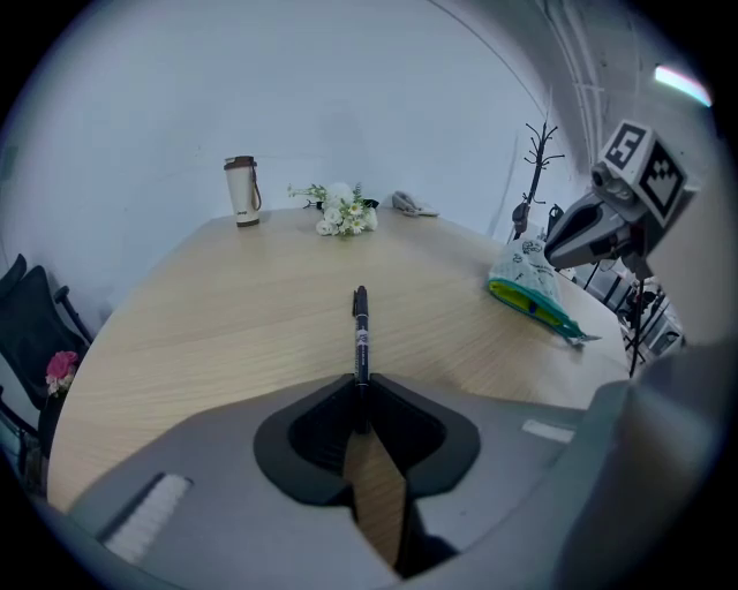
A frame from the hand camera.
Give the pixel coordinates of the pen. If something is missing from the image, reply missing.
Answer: (x=360, y=328)
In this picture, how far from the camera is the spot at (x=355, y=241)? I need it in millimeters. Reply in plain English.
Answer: Looks like 350mm.
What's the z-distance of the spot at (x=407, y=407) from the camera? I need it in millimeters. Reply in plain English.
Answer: Close to 70mm.
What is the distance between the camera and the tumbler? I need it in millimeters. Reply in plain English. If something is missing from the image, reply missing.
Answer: About 355mm.
